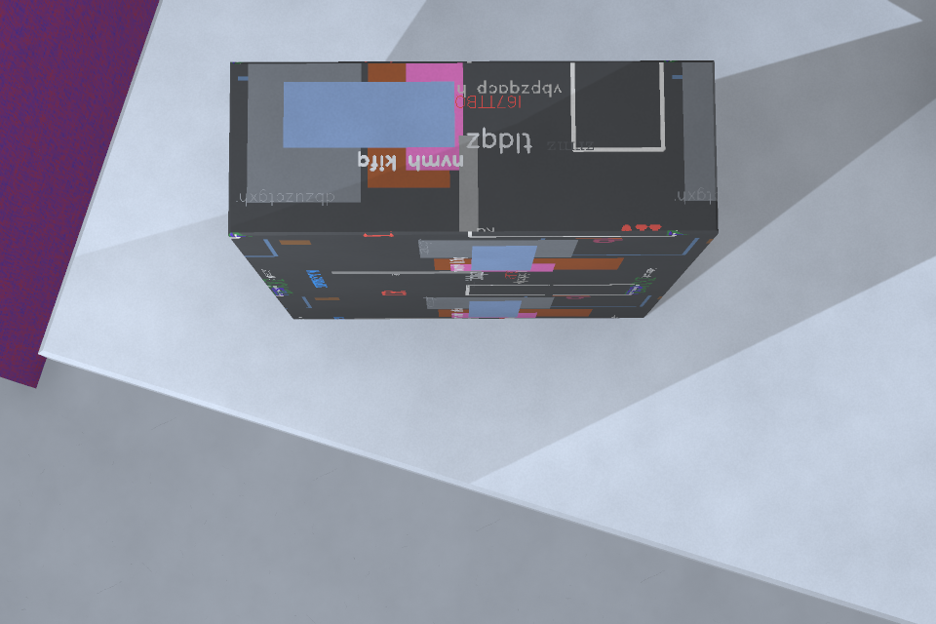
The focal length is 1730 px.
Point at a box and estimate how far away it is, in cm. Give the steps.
Pixel: (472, 185)
Edges: (229, 190), (716, 189)
Span in pixels = √((716 − 229)² + (190 − 189)²) = 487 px
Physical span ≈ 14.8 cm
Depth = focal length × physical span ÷ span in pixels = 1730 × 14.8 ÷ 487 = 52.6 cm
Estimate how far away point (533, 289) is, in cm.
64.4
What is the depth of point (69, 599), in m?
1.571
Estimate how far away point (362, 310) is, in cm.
70.4
